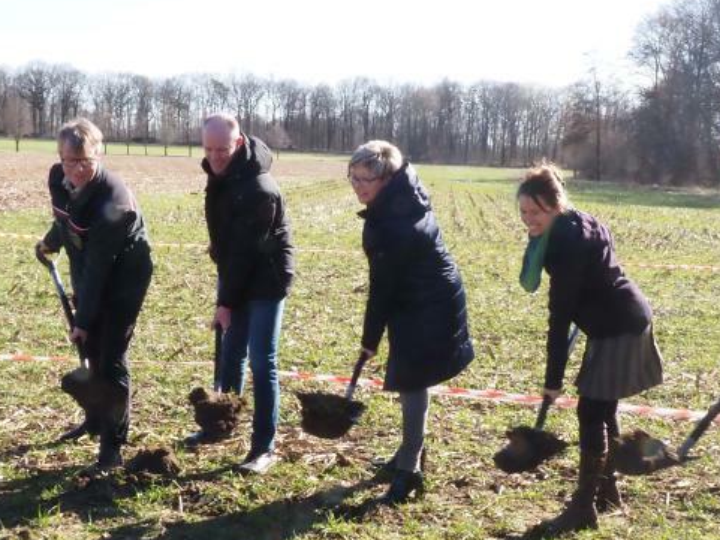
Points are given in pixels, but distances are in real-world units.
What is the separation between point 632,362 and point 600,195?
141ft

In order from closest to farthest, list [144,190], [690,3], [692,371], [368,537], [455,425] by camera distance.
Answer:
[368,537], [455,425], [692,371], [144,190], [690,3]

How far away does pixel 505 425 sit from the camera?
668cm

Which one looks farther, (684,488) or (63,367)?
(63,367)

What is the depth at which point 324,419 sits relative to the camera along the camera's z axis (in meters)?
5.21

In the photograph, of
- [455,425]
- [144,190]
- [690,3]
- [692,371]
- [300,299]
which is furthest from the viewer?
[690,3]

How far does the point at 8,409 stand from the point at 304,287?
256 inches

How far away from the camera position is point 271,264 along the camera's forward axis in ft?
17.4

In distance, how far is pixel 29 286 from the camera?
463 inches

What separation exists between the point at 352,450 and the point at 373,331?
4.57ft

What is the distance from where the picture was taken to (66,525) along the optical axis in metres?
4.66

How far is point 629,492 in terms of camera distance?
5367 mm

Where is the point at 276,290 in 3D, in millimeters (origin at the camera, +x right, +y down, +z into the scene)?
(-481, 121, 5325)

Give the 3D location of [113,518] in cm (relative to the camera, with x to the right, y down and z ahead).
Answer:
(-129, 130, 479)

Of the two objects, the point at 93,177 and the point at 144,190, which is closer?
the point at 93,177

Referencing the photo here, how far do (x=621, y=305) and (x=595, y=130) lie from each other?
71.8m

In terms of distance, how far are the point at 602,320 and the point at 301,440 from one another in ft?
7.80

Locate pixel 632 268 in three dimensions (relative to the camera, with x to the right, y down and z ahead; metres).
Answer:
(4.58, -0.02, 15.87)

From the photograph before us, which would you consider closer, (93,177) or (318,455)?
(93,177)

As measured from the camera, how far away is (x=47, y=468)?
5.43 meters

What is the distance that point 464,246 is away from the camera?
19.3 m

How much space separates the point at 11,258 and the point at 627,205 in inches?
1087

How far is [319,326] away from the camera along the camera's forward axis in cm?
1009
